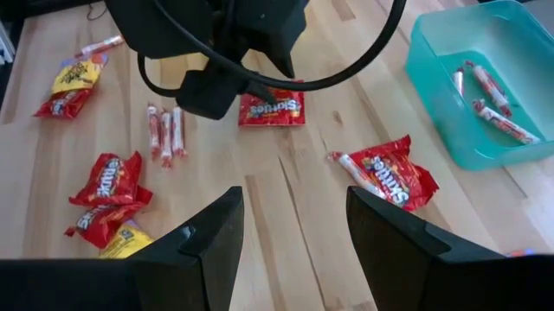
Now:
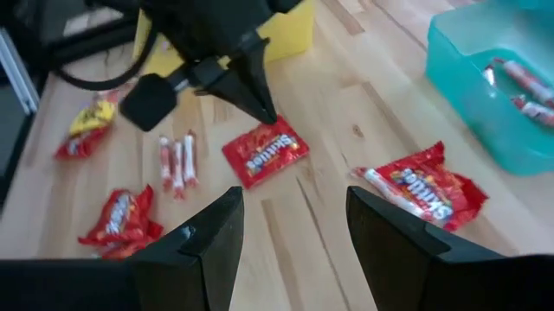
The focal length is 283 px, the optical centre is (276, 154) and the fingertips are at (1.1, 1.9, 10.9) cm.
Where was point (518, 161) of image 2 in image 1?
[468, 159]
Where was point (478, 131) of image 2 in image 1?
[441, 128]
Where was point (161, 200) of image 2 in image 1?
[149, 167]
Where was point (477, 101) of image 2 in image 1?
[444, 100]
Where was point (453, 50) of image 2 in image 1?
[429, 51]
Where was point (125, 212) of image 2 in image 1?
[114, 177]
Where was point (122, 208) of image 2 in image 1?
[112, 173]
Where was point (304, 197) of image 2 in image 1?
[284, 176]
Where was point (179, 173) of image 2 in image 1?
[168, 143]
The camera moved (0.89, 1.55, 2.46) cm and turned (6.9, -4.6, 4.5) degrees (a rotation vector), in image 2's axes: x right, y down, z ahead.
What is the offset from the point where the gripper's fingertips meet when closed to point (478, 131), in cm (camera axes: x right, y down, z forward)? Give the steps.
In image 1: (441, 128)
Lens distortion: small
Corrected for the turn = (441, 128) rotated by (-6.9, 4.6, -4.5) degrees = (470, 147)
Parallax in y = 147 − 131 = 16 px
Pixels from centre = 147 − 154 = -7 px
Depth = (focal length × move down − pixels from centre × move ahead) / parallax = (283 × 1.55 − (-7) × 2.46) / 16 = (438.65 − (-17.22)) / 16 = 455.87 / 16 = 28.5 cm
Right of the camera ≈ 20.6 cm
Down from the camera ≈ -2.4 cm
From the fingertips = (right, down, depth) − fingertips = (20.6, -2.4, 28.5) − (1.1, 1.9, 10.9) = (19.5, -4.3, 17.6) cm
Between the fingers? no
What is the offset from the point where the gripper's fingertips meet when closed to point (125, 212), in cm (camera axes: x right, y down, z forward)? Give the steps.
In image 1: (114, 177)
Lens distortion: small
Corrected for the turn = (114, 177) rotated by (-6.9, 4.6, -4.5) degrees = (144, 222)
Parallax in x = 144 − 125 = 19 px
Pixels from centre = 144 − 276 = -132 px
Depth = (focal length × move right − pixels from centre × move ahead) / parallax = (283 × 0.89 − (-132) × 2.46) / 19 = (251.87 − (-324.72)) / 19 = 576.59 / 19 = 30.3 cm
Right of the camera ≈ -16.3 cm
Down from the camera ≈ 6.3 cm
From the fingertips = (right, down, depth) − fingertips = (-16.3, 6.3, 30.3) − (1.1, 1.9, 10.9) = (-17.4, 4.4, 19.4) cm
Between the fingers? no
